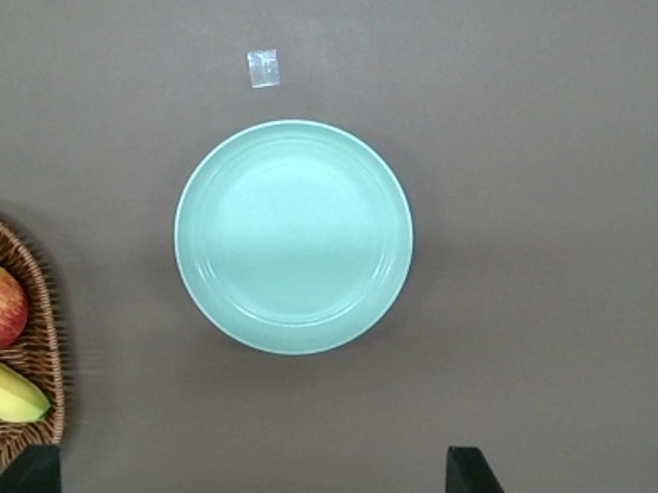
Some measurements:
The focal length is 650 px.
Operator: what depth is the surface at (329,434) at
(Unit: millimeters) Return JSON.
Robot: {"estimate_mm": 600}
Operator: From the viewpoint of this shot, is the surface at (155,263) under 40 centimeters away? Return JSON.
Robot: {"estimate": false}
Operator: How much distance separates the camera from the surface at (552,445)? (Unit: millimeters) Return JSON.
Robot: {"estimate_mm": 607}
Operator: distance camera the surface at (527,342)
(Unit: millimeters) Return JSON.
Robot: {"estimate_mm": 589}
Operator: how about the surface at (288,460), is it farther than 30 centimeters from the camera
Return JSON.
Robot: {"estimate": true}
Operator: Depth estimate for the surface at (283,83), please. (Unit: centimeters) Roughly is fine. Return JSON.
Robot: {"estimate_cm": 54}
